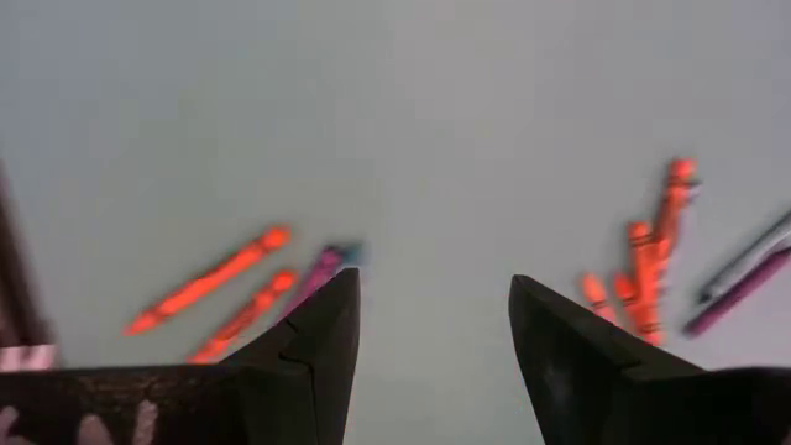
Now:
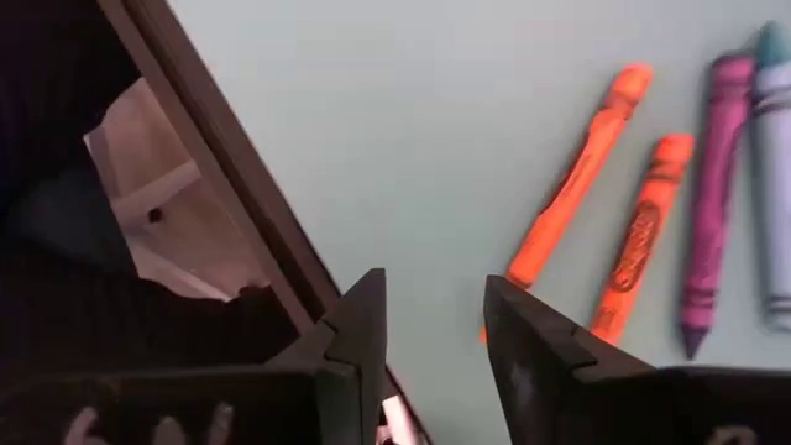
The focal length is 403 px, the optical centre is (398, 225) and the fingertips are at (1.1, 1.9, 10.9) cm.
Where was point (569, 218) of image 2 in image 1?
[206, 292]
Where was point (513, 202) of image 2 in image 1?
[175, 268]
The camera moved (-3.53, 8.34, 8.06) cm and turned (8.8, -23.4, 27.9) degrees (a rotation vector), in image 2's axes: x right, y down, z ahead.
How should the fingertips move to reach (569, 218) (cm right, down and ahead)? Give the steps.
Same point in image 1: (206, 292)
Lens distortion: small
With the camera's turn undone = (206, 292) rotated by (-8.8, 23.4, -27.9) degrees = (438, 390)
Parallax in y = 390 - 218 = 172 px
Pixels from centre = 390 - 225 = 165 px
Depth = (focal length * move down - pixels from centre * move ahead) / parallax = (403 * 8.34 - 165 * 8.06) / 172 = (3361.02 - 1329.9) / 172 = 2031.12 / 172 = 11.8 cm
Right of the camera = (x - centre x) * depth / focal length = (569 - 398) * 11.8 / 403 = 5.0 cm
Down from the camera = (y - centre y) * depth / focal length = (218 - 225) * 11.8 / 403 = -0.2 cm
Offset = (right, down, depth) - fingertips = (5.0, -0.2, 11.8) - (1.1, 1.9, 10.9) = (3.9, -2.1, 0.9) cm
Between the fingers? no
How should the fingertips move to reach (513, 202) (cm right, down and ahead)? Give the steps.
Same point in image 1: (175, 268)
Lens distortion: small
With the camera's turn undone = (175, 268) rotated by (-8.8, 23.4, -27.9) degrees = (404, 378)
Parallax in y = 378 - 202 = 176 px
Pixels from centre = 378 - 225 = 153 px
Depth = (focal length * move down - pixels from centre * move ahead) / parallax = (403 * 8.34 - 153 * 8.06) / 176 = (3361.02 - 1233.18) / 176 = 2127.84 / 176 = 12.1 cm
Right of the camera = (x - centre x) * depth / focal length = (513 - 398) * 12.1 / 403 = 3.5 cm
Down from the camera = (y - centre y) * depth / focal length = (202 - 225) * 12.1 / 403 = -0.7 cm
Offset = (right, down, depth) - fingertips = (3.5, -0.7, 12.1) - (1.1, 1.9, 10.9) = (2.4, -2.6, 1.2) cm
Between the fingers? no
